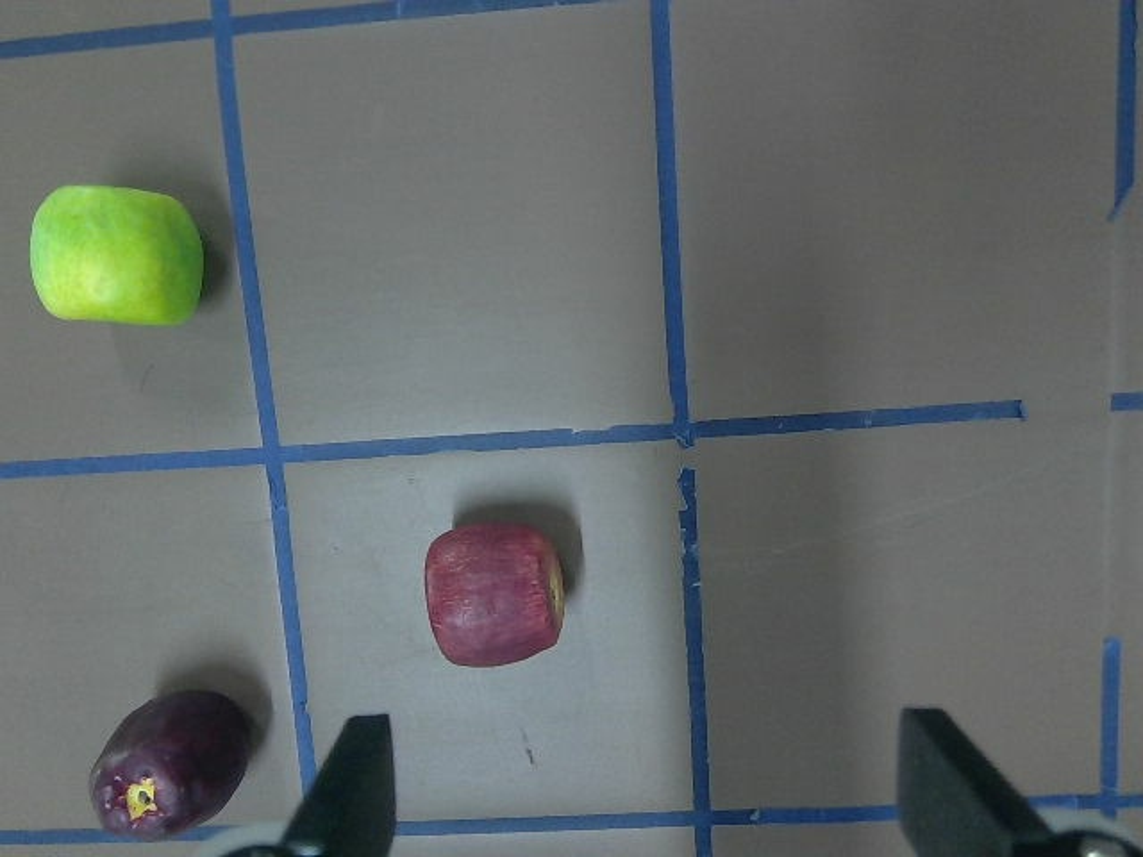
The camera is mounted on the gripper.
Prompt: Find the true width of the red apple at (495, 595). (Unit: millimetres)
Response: 74mm.

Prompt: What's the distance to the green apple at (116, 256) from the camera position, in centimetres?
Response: 41.0cm.

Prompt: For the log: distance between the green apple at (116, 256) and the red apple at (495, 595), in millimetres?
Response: 253mm.

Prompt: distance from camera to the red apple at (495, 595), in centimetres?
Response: 42.3cm.

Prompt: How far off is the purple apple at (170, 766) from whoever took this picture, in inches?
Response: 17.3in.

